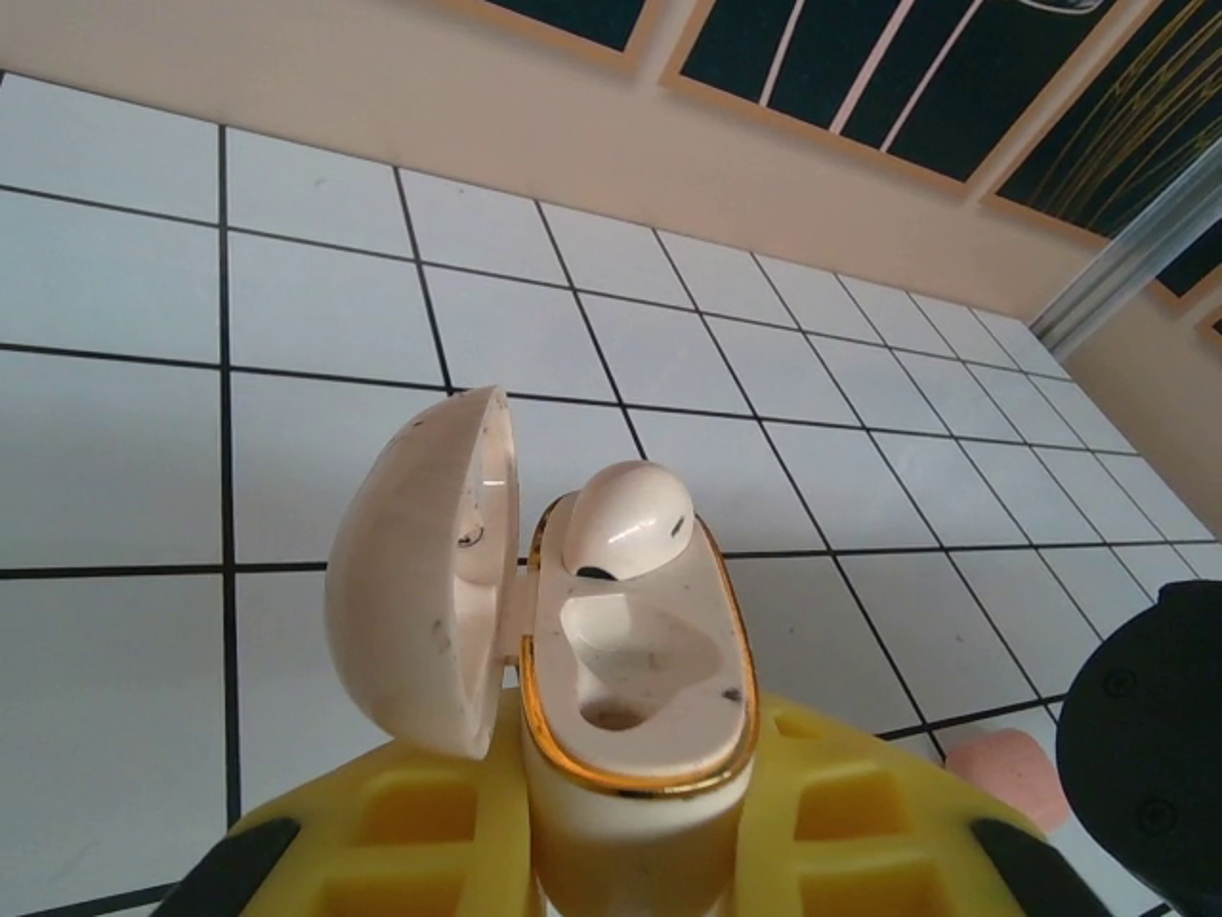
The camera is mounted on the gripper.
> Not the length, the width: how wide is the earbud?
0.6 inches wide.
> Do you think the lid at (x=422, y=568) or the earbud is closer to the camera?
The lid.
